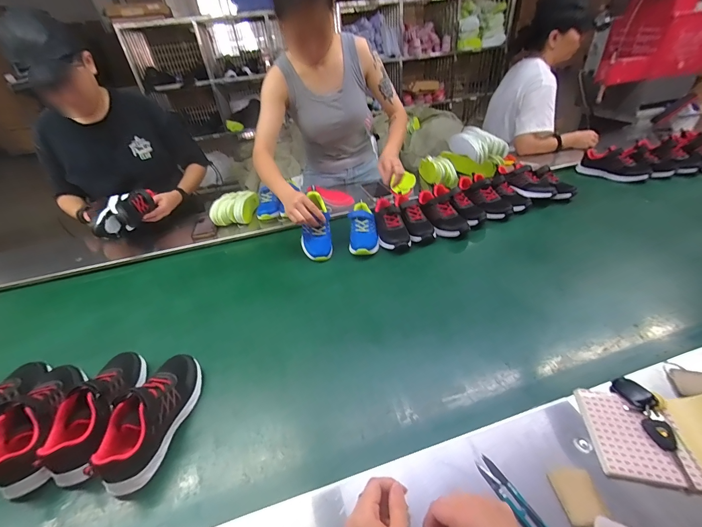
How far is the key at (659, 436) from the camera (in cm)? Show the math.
Edge pixels: (611, 382), (696, 488)
Real span across the line of sight ≈ 19.4 cm
Span in pixels = √((696 − 611)² + (488 − 382)²) = 136 px
Focal length ≈ 310 px
Depth = focal length × real span ÷ span in pixels = 310 × 19.4 ÷ 136 = 44.2 cm
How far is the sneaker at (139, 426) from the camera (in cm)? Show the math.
Edge pixels: (186, 354), (107, 491)
Real span across the line of sight ≈ 26.1 cm
Span in pixels = √((186 − 107)² + (491 − 354)²) = 158 px
Depth = focal length × real span ÷ span in pixels = 310 × 26.1 ÷ 158 = 51.2 cm
